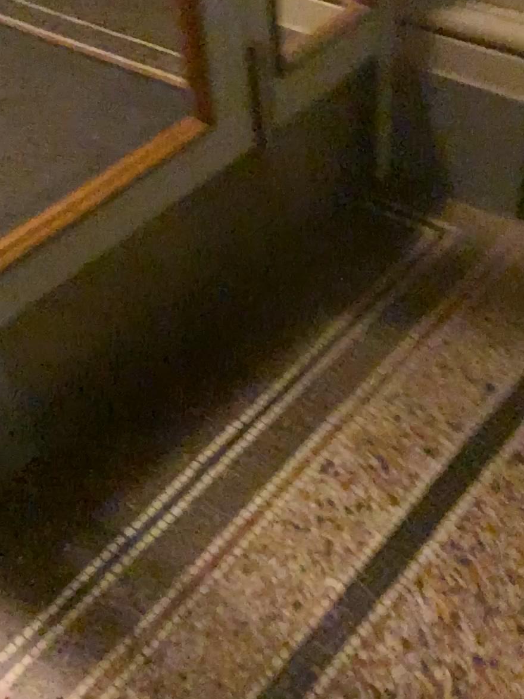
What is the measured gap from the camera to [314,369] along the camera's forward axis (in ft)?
5.84

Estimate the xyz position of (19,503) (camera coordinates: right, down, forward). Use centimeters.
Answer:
(-41, 26, 162)

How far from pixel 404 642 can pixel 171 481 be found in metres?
0.47

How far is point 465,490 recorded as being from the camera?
1.57 metres

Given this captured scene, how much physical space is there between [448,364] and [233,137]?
0.58 m

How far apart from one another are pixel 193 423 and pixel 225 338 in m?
0.22

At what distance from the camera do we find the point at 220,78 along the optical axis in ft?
5.39

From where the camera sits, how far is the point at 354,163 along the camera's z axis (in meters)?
2.10

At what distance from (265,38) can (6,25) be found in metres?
1.44

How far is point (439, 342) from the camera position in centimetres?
180

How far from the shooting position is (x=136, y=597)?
1.49m

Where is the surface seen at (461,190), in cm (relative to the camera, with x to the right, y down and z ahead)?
(43, -34, 204)

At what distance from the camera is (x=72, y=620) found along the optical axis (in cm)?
147

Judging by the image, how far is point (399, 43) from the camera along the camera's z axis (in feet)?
6.36

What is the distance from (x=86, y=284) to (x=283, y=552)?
551 millimetres

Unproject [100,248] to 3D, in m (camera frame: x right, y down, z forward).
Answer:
(-0.27, -0.17, 1.60)

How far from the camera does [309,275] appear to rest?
6.43 feet
